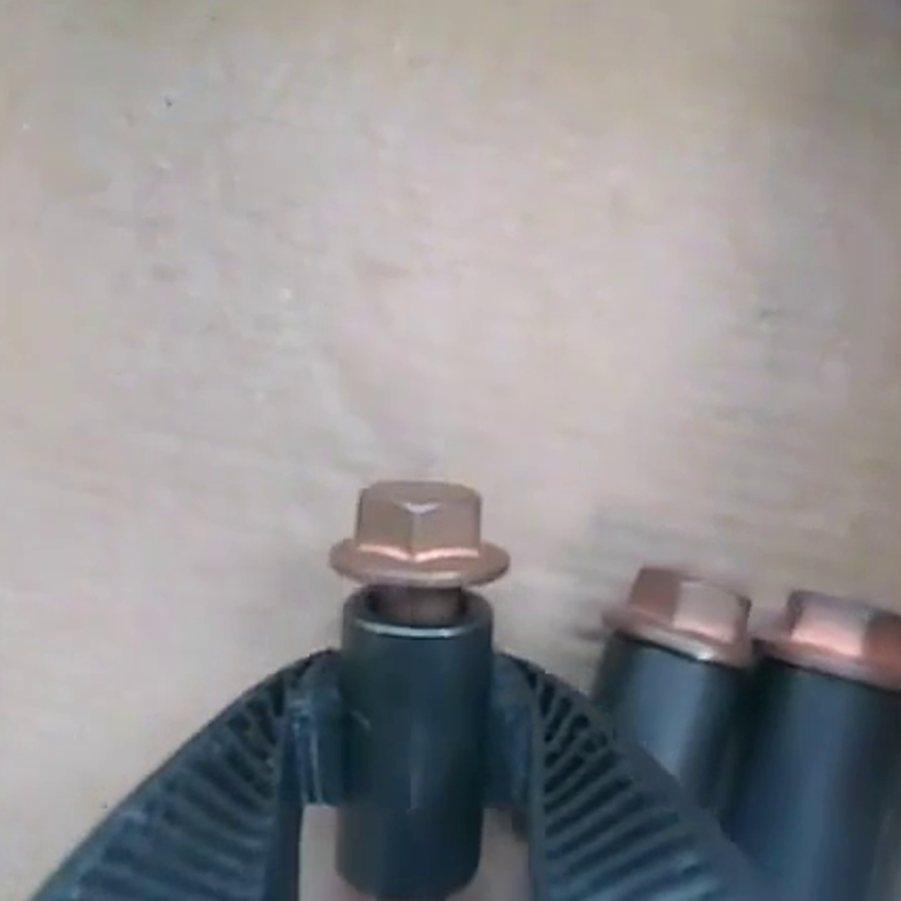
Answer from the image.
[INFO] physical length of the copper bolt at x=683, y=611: 17 mm.
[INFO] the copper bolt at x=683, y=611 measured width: 10 mm.
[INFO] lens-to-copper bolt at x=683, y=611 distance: 127 mm.
